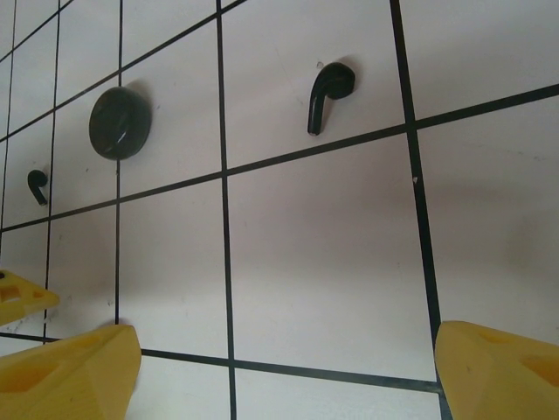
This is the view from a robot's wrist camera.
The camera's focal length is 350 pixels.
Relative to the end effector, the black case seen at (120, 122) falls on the left.
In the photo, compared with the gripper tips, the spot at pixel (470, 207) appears higher.
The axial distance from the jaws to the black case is 6.1 inches.
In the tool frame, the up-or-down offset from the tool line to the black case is 1.0 inches up.
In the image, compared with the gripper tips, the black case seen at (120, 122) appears higher.
